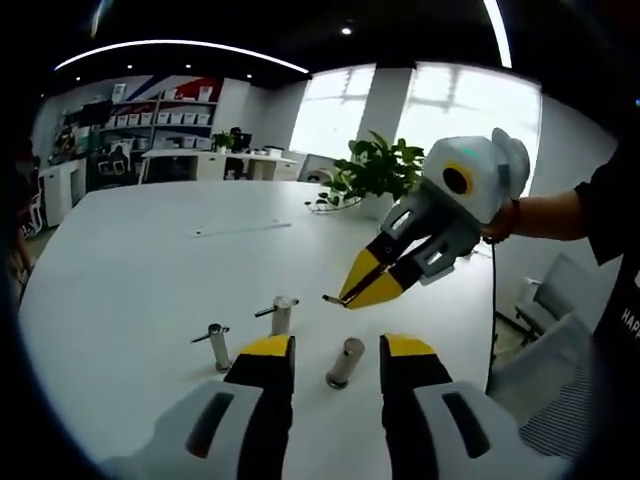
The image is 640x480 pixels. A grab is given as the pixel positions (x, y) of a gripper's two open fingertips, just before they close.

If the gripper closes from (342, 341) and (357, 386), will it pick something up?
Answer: Yes

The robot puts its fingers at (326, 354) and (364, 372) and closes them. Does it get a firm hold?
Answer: Yes

